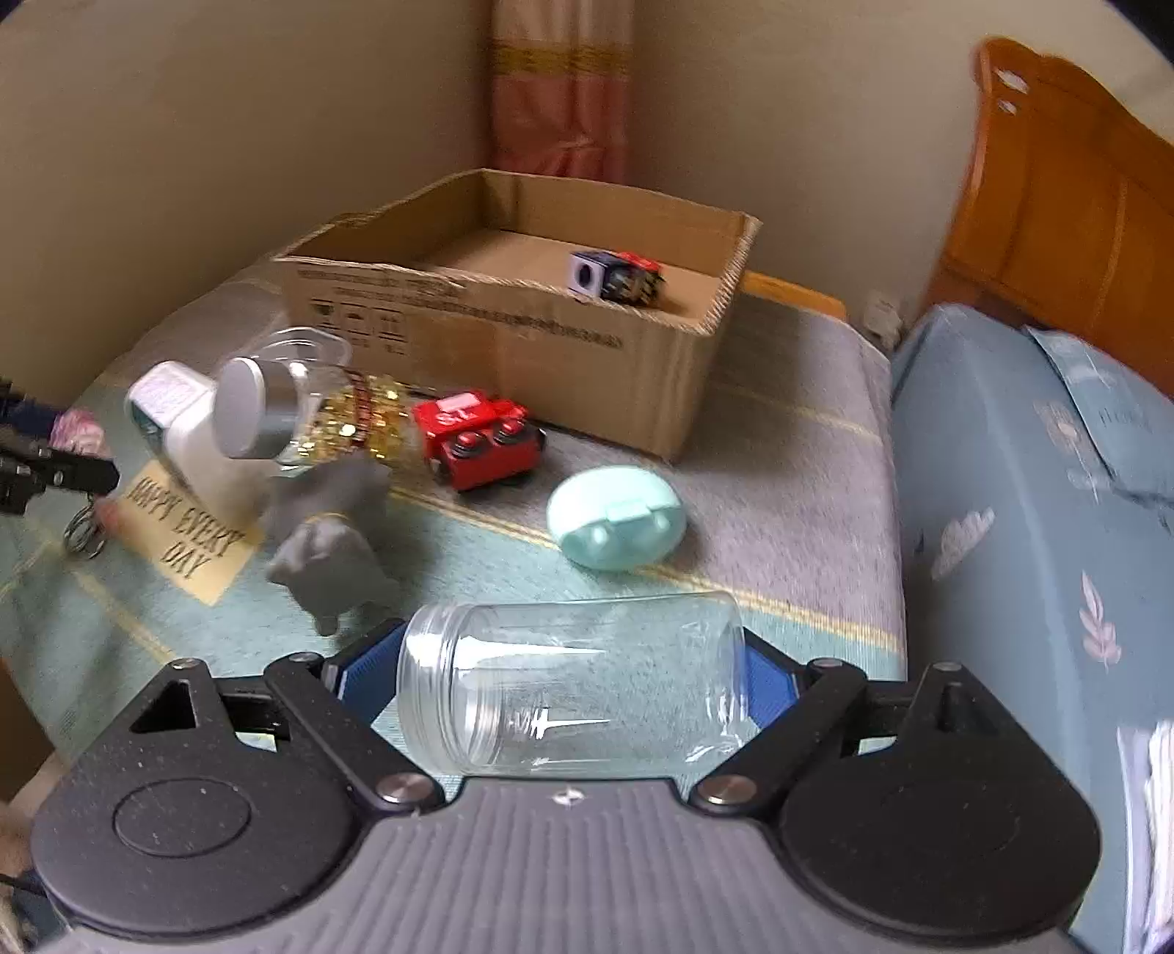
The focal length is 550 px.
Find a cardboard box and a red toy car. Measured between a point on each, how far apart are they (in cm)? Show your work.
Cardboard box: at (446, 286), depth ~ 24.1 cm
Red toy car: at (478, 442), depth ~ 23.5 cm
Gap in the image plane ~ 7.8 cm
Depth gap = 24.1 - 23.5 = 0.6 cm
Straight-line distance = sqrt(gap in the image plane**2 + depth gap**2) = sqrt(7.8**2 + 0.6**2) = 7.8 cm
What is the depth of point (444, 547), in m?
0.233
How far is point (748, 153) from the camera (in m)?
0.941
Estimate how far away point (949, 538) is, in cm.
59.1
